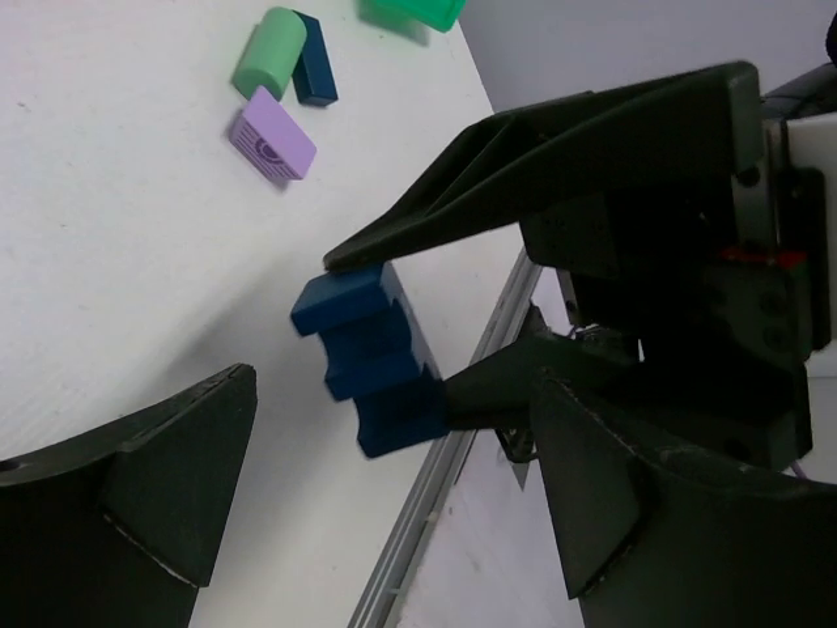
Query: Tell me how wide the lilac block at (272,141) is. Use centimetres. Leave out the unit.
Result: 3.7
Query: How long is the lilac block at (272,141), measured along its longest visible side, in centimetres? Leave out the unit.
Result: 5.4
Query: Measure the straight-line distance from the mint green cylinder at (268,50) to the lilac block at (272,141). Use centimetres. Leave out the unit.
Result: 6.1
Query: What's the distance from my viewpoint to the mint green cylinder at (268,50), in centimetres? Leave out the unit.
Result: 31.7
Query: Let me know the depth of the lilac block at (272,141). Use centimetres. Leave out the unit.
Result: 30.9
